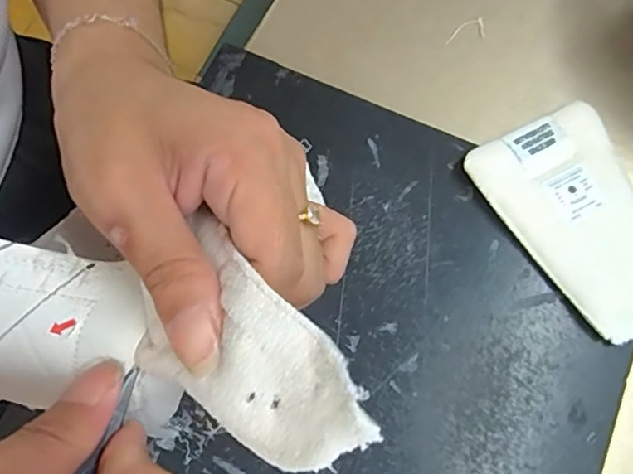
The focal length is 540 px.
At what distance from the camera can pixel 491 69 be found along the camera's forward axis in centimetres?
37.9

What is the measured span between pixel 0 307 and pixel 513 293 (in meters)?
0.255

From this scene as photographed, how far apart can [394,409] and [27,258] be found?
0.200 m

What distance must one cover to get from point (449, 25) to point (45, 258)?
323 mm

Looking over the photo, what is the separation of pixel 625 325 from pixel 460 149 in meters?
0.138

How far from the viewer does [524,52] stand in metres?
0.384

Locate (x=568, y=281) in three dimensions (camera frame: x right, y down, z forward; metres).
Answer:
(0.144, 0.025, 0.304)

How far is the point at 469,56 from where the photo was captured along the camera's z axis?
1.257 feet

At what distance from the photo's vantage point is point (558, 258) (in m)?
0.306

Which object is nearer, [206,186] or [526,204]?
[206,186]

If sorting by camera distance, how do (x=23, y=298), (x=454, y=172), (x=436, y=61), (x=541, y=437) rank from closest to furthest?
(x=23, y=298) < (x=541, y=437) < (x=454, y=172) < (x=436, y=61)

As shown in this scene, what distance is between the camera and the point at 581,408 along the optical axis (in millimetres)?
292

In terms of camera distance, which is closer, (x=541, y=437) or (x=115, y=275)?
(x=115, y=275)

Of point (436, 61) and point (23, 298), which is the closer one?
point (23, 298)

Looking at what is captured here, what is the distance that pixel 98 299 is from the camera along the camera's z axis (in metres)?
0.177

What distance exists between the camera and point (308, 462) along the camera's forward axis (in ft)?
0.422

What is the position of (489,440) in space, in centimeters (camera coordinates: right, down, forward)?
(9.3, 11.0, 28.9)

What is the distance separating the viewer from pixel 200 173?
0.516 feet

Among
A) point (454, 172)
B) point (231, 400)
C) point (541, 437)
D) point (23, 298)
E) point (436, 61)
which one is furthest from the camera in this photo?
point (436, 61)

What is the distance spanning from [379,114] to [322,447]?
255 millimetres

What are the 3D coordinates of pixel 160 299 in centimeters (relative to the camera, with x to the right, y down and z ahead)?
(-4.4, 1.8, 15.3)

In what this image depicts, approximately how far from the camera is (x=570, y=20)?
1.304 ft

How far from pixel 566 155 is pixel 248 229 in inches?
9.71
